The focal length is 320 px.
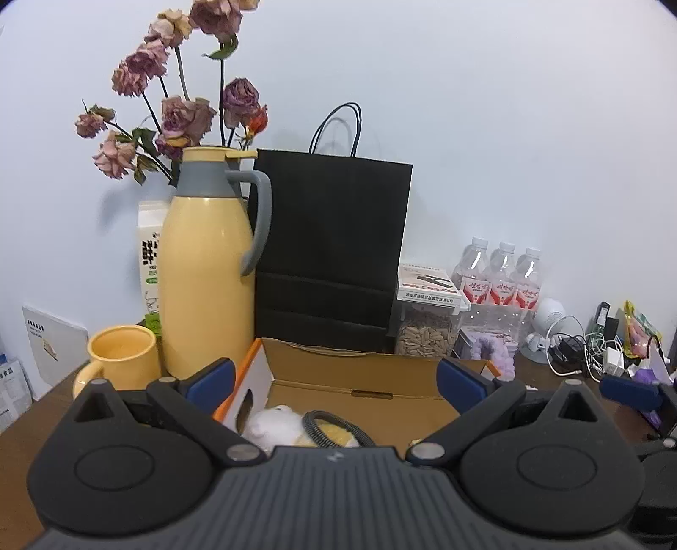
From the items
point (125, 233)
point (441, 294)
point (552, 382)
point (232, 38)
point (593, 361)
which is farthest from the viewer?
point (125, 233)

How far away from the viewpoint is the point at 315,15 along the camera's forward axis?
462mm

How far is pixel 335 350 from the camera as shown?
0.409m

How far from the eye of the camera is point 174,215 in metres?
0.345

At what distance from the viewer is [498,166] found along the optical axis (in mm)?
528

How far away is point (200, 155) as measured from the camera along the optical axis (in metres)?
0.333

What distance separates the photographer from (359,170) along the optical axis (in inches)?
17.98

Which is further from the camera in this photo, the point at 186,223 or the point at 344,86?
the point at 344,86

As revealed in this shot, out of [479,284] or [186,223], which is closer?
[186,223]

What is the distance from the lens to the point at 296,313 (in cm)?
52.2

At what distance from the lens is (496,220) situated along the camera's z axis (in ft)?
1.832

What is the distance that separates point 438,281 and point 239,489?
48.3 centimetres

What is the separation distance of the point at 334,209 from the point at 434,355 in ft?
0.951

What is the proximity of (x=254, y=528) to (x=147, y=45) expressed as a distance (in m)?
0.506

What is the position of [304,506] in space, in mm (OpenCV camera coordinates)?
(-6, 39, 45)

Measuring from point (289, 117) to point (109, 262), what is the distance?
56.0 cm

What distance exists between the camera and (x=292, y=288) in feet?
1.682

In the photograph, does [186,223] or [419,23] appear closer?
[186,223]

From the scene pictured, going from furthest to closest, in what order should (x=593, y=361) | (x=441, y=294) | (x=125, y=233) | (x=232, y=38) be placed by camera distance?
(x=125, y=233)
(x=593, y=361)
(x=441, y=294)
(x=232, y=38)

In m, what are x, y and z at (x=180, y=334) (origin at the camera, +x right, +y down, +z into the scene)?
(-0.199, 0.065, 0.366)

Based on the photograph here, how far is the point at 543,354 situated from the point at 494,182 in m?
0.378

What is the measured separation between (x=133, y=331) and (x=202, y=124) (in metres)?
0.301

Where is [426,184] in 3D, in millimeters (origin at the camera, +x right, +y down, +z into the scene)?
(168, -183, 553)
